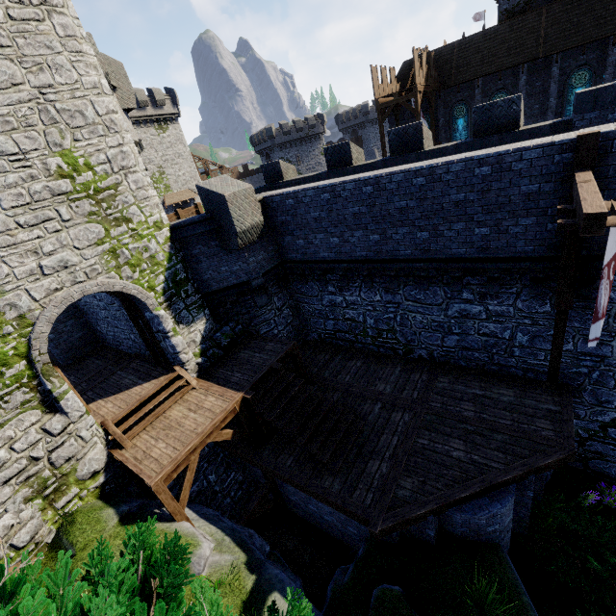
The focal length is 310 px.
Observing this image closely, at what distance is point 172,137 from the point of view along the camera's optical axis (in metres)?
42.7

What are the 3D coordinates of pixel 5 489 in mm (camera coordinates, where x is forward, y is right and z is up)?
(6965, -6845, -4103)

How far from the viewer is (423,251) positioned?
9.23m

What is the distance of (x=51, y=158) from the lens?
24.7ft

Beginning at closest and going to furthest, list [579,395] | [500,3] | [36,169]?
1. [36,169]
2. [579,395]
3. [500,3]

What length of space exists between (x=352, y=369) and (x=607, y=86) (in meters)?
11.2

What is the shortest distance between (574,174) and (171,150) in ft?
157

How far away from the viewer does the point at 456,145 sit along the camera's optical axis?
10.8m

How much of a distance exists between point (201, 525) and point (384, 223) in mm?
10274

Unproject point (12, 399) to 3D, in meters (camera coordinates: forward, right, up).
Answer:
(7.30, -7.00, -2.18)

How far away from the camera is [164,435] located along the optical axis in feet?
28.8

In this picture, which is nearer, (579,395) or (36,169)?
(36,169)

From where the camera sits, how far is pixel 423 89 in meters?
23.3

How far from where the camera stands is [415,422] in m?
9.51

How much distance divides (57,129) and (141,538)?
927cm

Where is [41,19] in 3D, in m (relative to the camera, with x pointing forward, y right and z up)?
(7.20, -6.22, 6.74)

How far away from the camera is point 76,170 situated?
26.1ft

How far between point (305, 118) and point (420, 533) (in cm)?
6096

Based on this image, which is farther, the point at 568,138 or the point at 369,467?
the point at 369,467

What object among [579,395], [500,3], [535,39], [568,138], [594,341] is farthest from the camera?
[500,3]

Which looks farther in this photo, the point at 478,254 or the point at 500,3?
the point at 500,3

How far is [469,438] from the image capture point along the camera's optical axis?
866cm

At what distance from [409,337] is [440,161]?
20.3 feet
